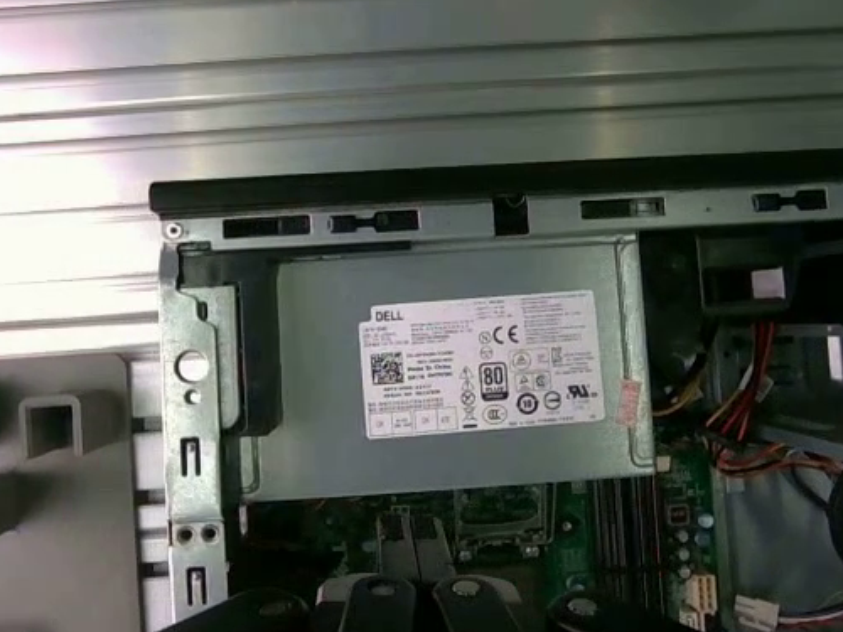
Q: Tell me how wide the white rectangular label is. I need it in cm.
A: around 4.2 cm
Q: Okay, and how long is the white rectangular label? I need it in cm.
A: around 7.7 cm
